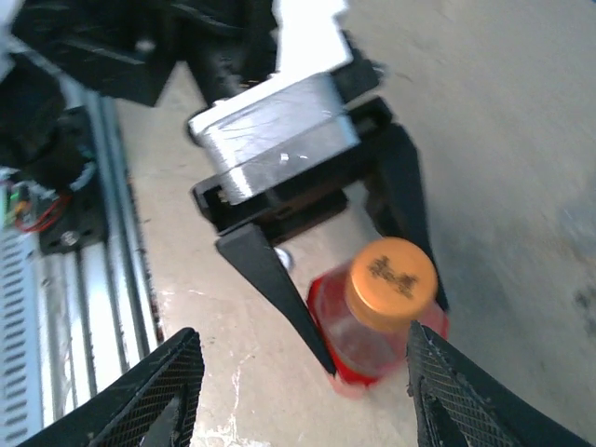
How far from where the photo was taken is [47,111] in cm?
32.6

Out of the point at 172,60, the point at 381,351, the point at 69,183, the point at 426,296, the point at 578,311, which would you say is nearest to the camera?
the point at 426,296

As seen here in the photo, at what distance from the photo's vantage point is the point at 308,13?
4.29 inches

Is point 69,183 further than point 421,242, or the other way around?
point 69,183

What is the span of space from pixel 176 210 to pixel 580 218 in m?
0.44

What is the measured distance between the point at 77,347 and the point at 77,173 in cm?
18.3

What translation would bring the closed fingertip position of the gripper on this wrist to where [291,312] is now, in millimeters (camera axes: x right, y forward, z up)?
(-4, 65, -7)

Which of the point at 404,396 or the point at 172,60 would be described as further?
the point at 404,396

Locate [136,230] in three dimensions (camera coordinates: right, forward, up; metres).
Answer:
(-0.177, 0.397, -0.010)

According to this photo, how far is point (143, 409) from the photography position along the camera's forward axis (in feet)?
0.21

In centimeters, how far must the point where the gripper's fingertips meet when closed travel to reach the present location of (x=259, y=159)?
5.1

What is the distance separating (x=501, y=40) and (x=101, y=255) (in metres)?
0.59

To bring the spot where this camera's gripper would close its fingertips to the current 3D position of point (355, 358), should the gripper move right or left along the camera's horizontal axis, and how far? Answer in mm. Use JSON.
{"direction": "right", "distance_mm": 23}

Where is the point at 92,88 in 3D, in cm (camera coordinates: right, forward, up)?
(-12.0, 21.1, 7.8)

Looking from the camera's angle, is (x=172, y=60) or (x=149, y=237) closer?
(x=172, y=60)

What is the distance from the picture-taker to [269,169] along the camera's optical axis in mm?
102

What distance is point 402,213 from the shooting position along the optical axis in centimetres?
16.4

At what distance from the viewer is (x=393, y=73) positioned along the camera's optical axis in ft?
1.60

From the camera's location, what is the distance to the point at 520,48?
0.50 metres

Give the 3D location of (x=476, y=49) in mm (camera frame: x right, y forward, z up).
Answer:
(248, 503, 239)

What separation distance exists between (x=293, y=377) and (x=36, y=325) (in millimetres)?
256

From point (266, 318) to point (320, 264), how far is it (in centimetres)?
7.6

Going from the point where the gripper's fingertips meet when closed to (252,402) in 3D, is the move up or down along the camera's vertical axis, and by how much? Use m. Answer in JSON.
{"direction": "down", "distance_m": 0.126}

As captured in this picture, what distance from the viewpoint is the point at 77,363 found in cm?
33.6

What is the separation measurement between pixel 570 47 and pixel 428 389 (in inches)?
24.09

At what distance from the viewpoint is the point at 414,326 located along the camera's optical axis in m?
0.09

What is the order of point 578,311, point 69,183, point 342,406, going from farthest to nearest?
point 69,183, point 578,311, point 342,406
